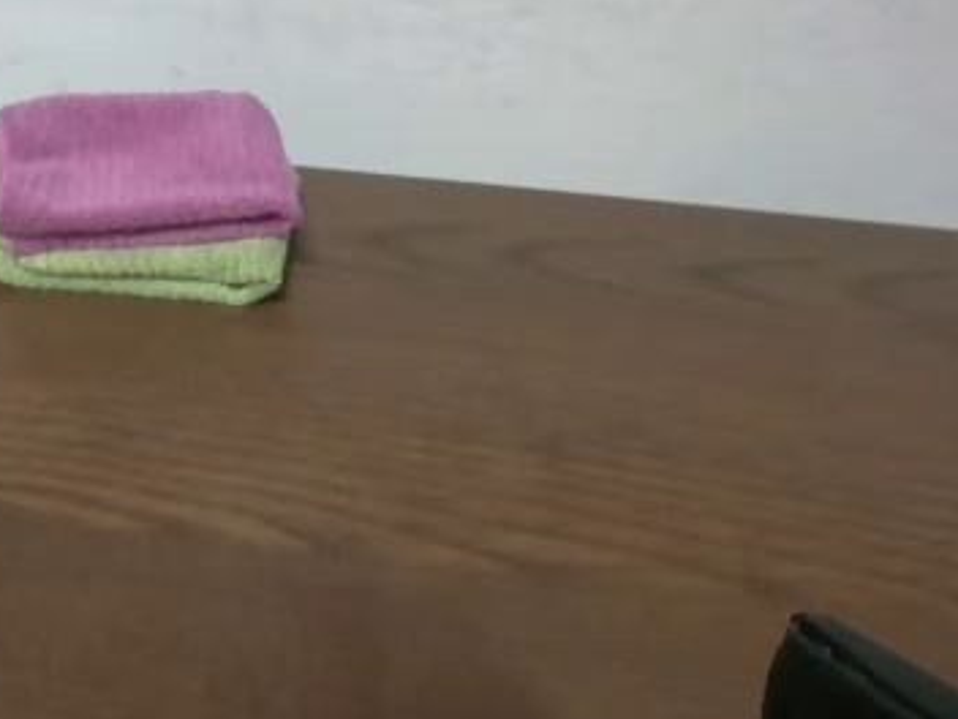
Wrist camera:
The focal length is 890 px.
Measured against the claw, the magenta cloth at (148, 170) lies left.
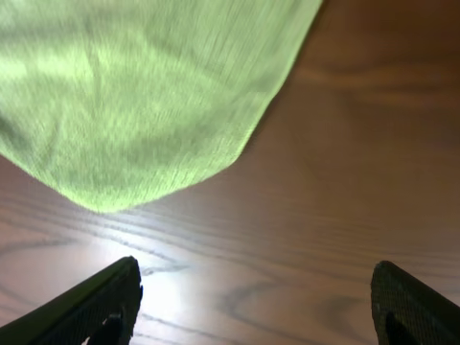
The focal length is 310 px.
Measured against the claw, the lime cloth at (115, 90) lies left.
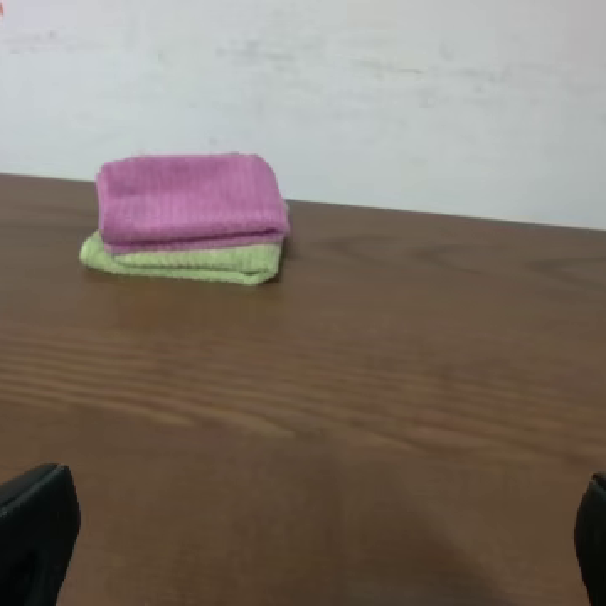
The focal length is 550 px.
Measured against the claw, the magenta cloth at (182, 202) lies left.
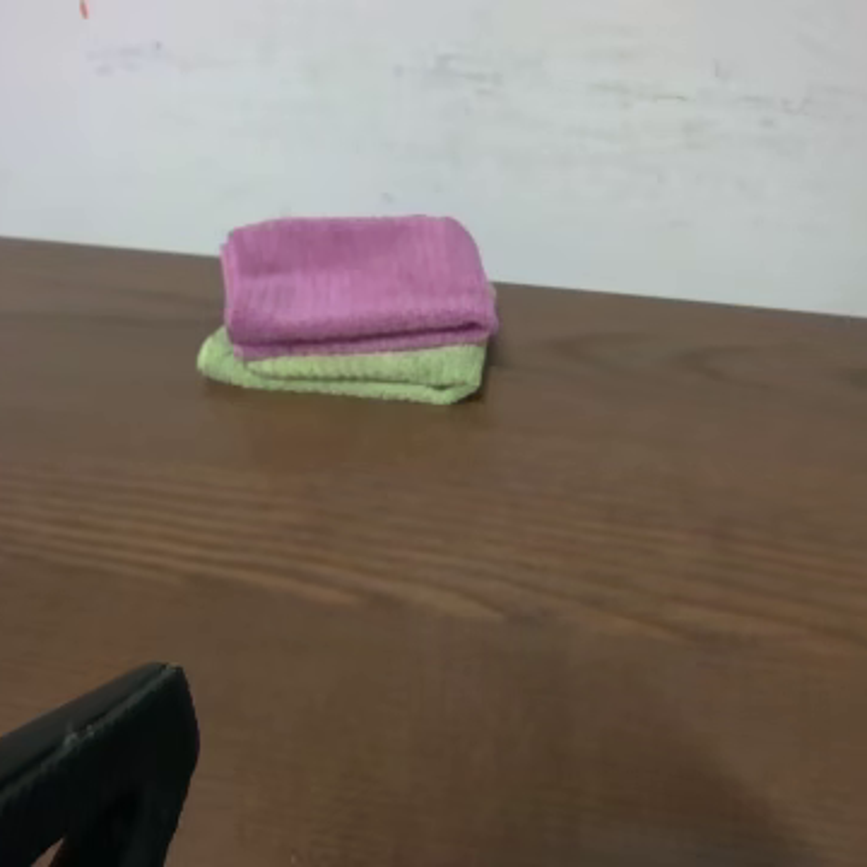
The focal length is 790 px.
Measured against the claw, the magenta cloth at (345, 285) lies left.
